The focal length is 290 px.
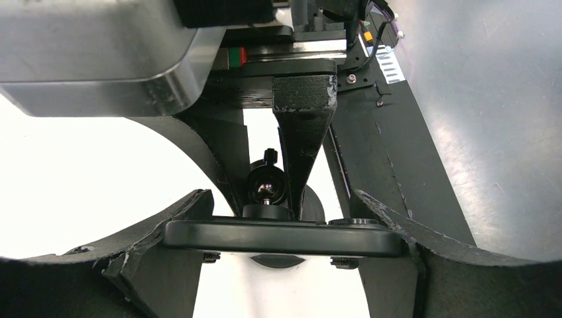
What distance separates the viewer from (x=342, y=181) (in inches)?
14.97

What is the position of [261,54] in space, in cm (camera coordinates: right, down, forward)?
(-0.8, -3.8, 10.1)

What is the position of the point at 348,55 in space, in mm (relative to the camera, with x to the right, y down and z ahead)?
(97, -162, 434)

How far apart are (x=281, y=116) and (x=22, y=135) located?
1.605 ft

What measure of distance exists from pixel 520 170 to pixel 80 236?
585mm

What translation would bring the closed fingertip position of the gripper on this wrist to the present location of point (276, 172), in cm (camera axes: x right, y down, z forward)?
(-0.4, -1.2, 2.9)

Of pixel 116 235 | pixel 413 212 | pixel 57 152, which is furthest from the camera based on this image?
pixel 57 152

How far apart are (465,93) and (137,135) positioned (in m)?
0.482

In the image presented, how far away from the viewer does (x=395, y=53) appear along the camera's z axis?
1.446 feet

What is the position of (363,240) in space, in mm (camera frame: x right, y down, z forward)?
(23, 23, 86)

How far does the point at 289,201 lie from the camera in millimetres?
173

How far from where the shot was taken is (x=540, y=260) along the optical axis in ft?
1.127

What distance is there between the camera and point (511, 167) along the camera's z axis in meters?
0.382

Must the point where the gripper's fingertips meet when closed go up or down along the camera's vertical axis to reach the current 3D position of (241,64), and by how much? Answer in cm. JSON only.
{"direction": "up", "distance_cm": 5.3}

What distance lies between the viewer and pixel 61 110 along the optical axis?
0.061 meters

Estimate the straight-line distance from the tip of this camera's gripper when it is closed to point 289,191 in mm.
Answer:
20

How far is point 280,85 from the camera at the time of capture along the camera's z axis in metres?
0.101

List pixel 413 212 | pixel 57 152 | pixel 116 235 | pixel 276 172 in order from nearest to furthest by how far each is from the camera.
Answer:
pixel 116 235
pixel 276 172
pixel 413 212
pixel 57 152

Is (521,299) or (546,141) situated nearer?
(521,299)

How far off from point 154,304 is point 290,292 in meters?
0.280

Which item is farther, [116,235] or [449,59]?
[449,59]

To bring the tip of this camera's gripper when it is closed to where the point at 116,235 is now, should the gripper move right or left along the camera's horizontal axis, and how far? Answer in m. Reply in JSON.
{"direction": "left", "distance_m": 0.050}

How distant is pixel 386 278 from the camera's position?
99mm

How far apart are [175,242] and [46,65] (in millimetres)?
55

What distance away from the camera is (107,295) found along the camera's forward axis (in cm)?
6.2

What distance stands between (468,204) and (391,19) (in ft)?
0.919

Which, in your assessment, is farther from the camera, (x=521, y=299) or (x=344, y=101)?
(x=344, y=101)
